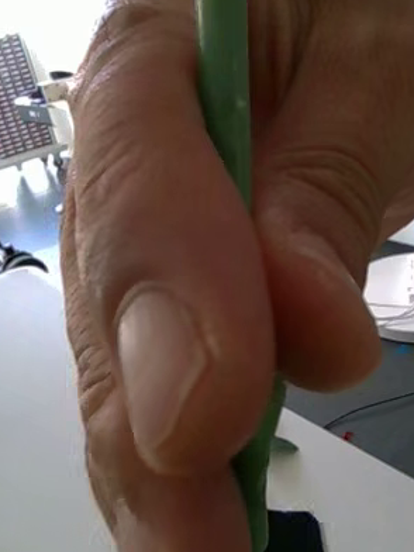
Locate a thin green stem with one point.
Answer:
[228, 83]

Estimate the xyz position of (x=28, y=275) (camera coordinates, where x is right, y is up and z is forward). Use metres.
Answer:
(-0.317, 0.002, 1.010)

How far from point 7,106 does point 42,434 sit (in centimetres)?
412.0

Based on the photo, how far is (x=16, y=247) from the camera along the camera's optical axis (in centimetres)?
322.6

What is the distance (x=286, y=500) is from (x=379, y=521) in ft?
0.26

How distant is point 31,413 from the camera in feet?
2.17

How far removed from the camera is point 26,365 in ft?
2.47

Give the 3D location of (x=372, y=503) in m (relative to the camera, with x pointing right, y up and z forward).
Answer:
(0.138, -0.190, 0.461)

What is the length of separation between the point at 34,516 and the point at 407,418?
125.0 centimetres

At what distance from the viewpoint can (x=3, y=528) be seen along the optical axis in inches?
20.49

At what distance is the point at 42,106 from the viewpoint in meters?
3.15

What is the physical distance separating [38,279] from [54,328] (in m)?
0.19

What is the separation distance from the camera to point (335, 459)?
0.51 meters

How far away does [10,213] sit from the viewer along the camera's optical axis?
3.80 metres

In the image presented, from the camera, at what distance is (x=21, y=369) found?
0.74 metres
